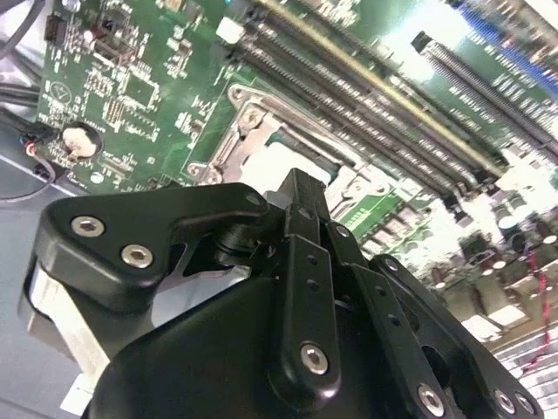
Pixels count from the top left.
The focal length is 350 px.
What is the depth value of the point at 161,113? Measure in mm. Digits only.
192
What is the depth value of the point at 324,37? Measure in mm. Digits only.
155
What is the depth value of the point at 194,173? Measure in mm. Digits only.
212
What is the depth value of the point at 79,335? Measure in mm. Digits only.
69
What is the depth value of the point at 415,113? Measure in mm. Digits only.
169
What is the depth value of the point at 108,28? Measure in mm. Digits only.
163
